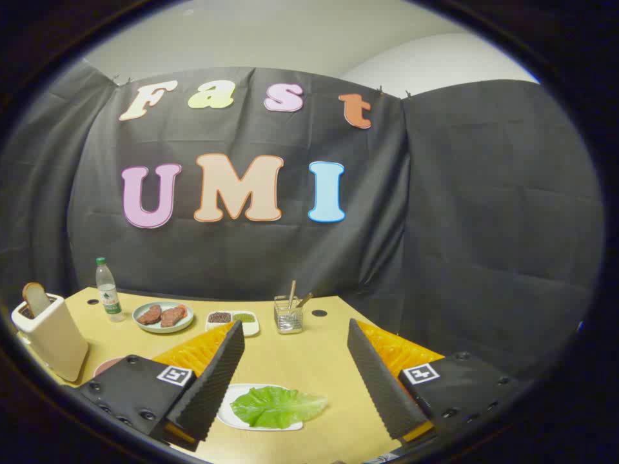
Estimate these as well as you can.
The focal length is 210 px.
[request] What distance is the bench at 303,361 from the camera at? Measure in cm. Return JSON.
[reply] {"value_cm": 41.2}
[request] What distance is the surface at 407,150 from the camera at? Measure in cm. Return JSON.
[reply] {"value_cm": 95.3}
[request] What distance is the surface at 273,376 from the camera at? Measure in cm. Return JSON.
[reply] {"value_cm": 34.5}
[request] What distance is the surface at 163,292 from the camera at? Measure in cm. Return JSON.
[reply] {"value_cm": 73.3}
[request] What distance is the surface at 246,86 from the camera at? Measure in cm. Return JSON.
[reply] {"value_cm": 79.7}
